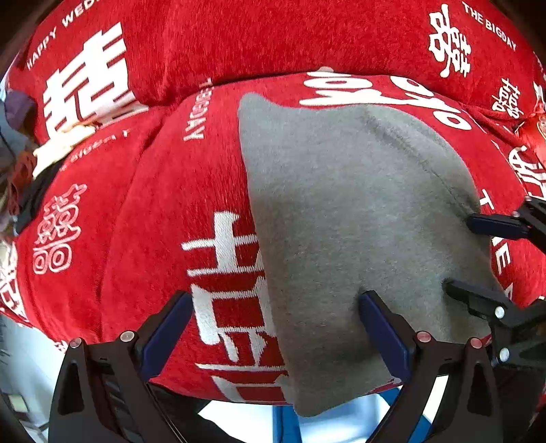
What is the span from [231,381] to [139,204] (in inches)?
8.35

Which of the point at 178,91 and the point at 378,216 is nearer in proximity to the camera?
the point at 378,216

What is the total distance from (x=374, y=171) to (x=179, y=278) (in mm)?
177

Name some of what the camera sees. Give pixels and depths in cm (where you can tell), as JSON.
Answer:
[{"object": "red back cushion", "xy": [273, 37]}, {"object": "grey folded garment", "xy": [358, 222], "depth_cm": 11.4}]

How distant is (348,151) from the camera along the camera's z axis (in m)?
0.14

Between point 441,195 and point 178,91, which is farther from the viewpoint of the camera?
point 178,91

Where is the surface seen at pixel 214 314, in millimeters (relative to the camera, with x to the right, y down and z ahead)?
(-47, 67, 155)

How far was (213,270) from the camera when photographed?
0.17 m

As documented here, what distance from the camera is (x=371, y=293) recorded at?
9.5 cm

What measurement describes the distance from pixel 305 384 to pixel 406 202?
0.13m

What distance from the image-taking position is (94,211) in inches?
9.07

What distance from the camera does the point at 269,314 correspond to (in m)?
0.15

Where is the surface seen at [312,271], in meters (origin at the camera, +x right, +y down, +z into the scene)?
(0.020, 0.021, 0.107)

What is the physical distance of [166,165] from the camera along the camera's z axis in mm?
236

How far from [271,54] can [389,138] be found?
30.4 centimetres

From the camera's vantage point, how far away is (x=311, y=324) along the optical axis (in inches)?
3.91

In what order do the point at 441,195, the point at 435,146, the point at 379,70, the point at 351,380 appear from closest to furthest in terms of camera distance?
the point at 351,380, the point at 441,195, the point at 435,146, the point at 379,70

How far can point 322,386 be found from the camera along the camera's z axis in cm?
9.2
